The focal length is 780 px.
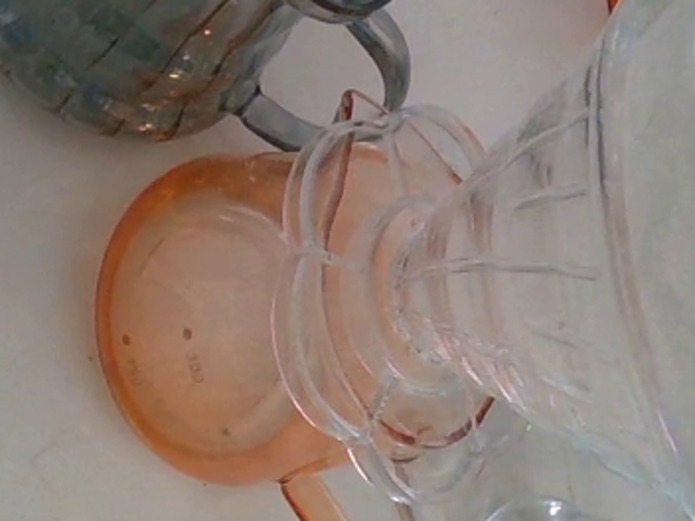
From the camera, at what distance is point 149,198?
0.774 ft

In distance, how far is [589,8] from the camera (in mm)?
478

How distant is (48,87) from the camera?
205 millimetres

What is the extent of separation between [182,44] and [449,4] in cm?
21.0

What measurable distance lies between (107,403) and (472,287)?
0.425 ft

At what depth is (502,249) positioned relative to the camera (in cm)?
13.4

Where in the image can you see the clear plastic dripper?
(528, 255)

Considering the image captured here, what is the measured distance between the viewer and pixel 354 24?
0.200 meters

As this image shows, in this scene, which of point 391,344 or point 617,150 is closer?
point 617,150

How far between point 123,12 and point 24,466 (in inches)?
4.83

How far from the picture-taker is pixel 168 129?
231 millimetres

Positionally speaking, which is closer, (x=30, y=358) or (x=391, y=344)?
(x=391, y=344)

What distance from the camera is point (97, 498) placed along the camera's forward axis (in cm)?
22.1

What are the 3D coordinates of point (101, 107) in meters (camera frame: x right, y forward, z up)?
(-0.069, 0.212, 0.043)

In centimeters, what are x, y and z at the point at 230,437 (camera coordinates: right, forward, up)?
(-3.8, 25.4, -5.7)

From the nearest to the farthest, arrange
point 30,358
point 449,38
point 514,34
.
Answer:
point 30,358, point 449,38, point 514,34

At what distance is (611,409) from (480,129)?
276 mm

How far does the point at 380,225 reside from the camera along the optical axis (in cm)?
18.3
